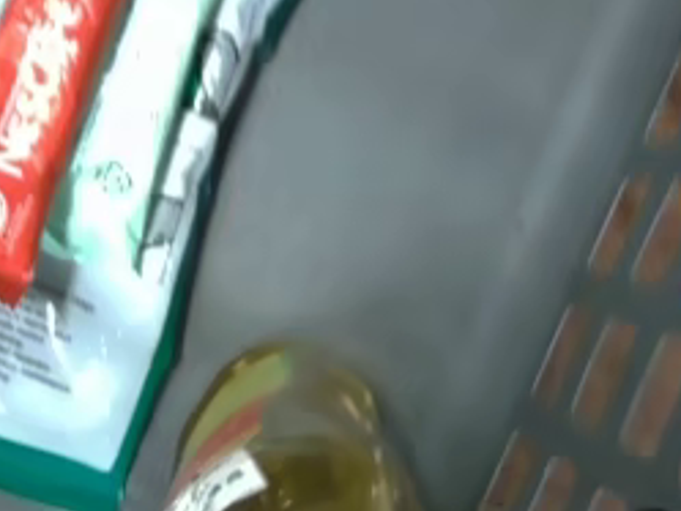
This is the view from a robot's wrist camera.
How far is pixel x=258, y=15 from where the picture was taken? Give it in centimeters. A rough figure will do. About 24 cm from the camera.
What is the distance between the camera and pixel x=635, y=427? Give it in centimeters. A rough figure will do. The depth is 20 cm.
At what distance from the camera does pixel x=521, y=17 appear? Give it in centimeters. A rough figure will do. The depth is 26 cm.
